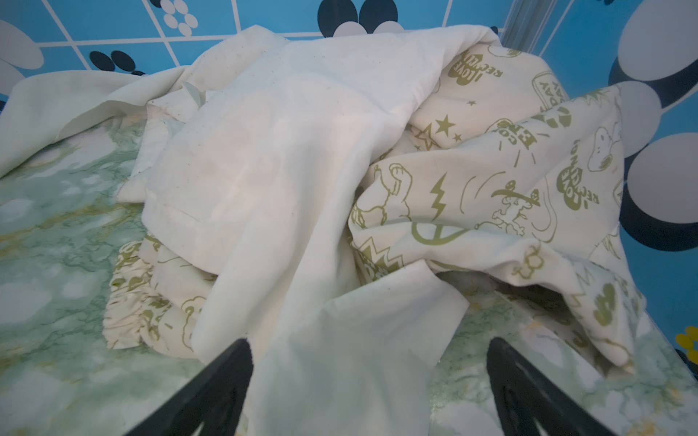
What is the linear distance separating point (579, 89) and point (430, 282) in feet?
1.125

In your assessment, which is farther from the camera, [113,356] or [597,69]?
[597,69]

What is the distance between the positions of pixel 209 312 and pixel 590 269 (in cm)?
19.5

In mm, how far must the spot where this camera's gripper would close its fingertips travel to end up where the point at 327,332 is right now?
46

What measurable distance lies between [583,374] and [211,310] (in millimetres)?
266

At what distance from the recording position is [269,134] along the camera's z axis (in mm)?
163

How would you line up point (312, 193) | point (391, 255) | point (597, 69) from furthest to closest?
point (597, 69) → point (312, 193) → point (391, 255)

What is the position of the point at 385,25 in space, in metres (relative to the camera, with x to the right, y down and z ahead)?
(0.026, -0.249, 0.347)

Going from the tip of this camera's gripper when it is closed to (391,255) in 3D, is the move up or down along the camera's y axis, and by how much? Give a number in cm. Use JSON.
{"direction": "up", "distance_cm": 2.8}

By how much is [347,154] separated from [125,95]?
1.084 feet

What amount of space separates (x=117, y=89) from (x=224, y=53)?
13.6 centimetres

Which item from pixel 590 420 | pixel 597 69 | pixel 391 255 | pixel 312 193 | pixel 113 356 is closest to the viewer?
pixel 590 420

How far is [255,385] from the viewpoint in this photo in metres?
0.121

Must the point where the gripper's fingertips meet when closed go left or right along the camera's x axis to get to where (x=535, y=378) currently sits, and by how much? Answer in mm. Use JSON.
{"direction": "right", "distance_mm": 48}

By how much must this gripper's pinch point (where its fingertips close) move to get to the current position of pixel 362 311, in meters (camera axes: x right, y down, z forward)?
(-0.001, 0.001, 0.039)

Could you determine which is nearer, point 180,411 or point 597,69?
point 180,411

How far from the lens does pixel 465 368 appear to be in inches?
7.25

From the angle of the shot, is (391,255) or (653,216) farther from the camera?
(653,216)

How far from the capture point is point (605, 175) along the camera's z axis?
19.2cm

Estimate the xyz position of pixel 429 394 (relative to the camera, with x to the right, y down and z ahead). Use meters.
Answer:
(0.044, 0.123, 0.174)

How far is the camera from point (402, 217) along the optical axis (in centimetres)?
14.7

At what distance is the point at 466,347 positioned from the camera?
19.2 centimetres

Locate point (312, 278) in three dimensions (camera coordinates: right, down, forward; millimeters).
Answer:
(-30, 35, 134)

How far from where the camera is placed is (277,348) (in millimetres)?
127

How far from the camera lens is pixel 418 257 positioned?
0.125m

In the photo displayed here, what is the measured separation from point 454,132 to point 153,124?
37.2cm

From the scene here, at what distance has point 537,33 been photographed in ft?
1.146
